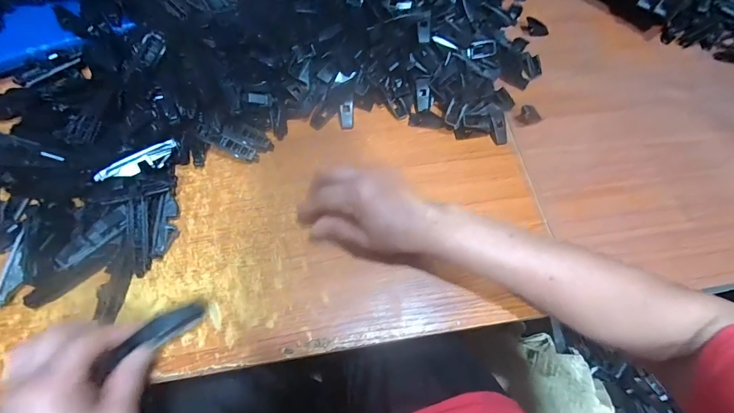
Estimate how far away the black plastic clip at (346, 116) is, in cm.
43.8
